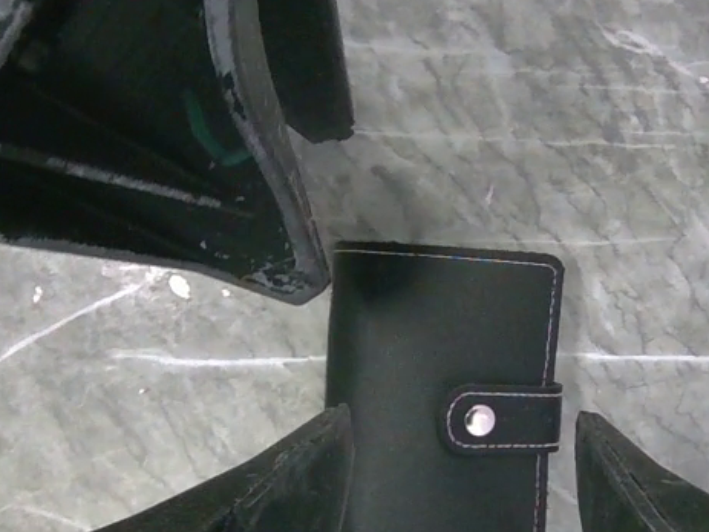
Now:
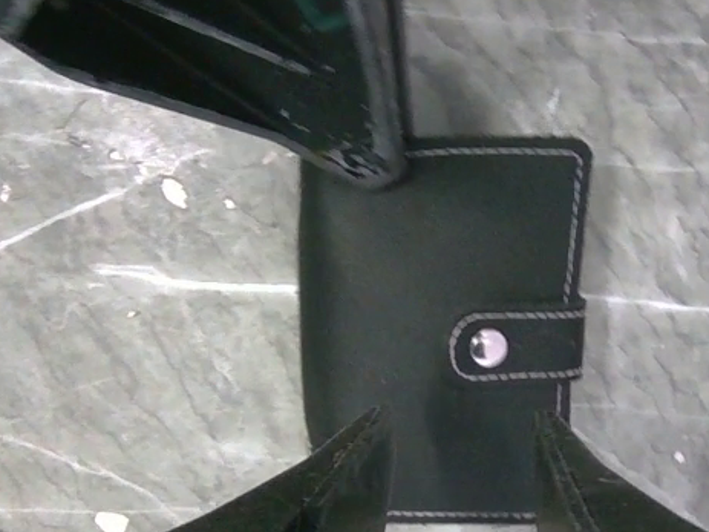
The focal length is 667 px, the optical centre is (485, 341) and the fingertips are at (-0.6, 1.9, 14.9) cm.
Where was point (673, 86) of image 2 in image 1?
[585, 178]
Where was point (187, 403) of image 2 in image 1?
[190, 467]
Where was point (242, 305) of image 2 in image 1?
[237, 378]
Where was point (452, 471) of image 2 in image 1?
[443, 528]
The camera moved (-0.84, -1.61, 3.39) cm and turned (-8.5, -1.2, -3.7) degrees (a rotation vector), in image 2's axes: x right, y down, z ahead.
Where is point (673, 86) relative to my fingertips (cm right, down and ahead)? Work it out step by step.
Same point in image 1: (585, 178)
Lens distortion: small
Corrected for the turn = (585, 178) rotated by (8.5, 1.2, 3.7) degrees = (619, 75)
Shift in x = 619 - 673 = -54 px
Pixels from centre = 619 - 485 = 134 px
Depth = (focal length * move right - pixels from centre * move ahead) / shift = (667 * (-0.84) - 134 * 3.39) / (-54) = (-560.28 - 454.26) / (-54) = -1014.54 / (-54) = 18.8 cm
Right of the camera = (x - centre x) * depth / focal length = (673 - 485) * 18.8 / 667 = 5.3 cm
Down from the camera = (y - centre y) * depth / focal length = (86 - 341) * 18.8 / 667 = -7.2 cm
From the fingertips = (right, down, depth) - fingertips = (5.3, -7.2, 18.8) - (-0.6, 1.9, 14.9) = (5.9, -9.1, 3.9) cm
Between the fingers? no
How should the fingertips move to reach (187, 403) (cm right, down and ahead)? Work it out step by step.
Same point in image 1: (190, 467)
Lens distortion: small
Corrected for the turn = (190, 467) rotated by (8.5, 1.2, 3.7) degrees = (207, 348)
Shift in y = 348 - 403 = -55 px
Pixels from centre = 348 - 341 = 7 px
Depth = (focal length * move down - pixels from centre * move ahead) / shift = (667 * (-1.61) - 7 * 3.39) / (-55) = (-1073.87 - 23.73) / (-55) = -1097.6 / (-55) = 20.0 cm
Right of the camera = (x - centre x) * depth / focal length = (187 - 485) * 20.0 / 667 = -8.9 cm
Down from the camera = (y - centre y) * depth / focal length = (403 - 341) * 20.0 / 667 = 1.9 cm
From the fingertips = (right, down, depth) - fingertips = (-8.9, 1.9, 20.0) - (-0.6, 1.9, 14.9) = (-8.3, 0.0, 5.1) cm
Between the fingers? no
